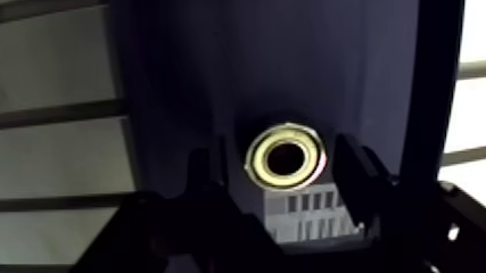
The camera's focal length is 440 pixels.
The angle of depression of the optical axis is 60°.
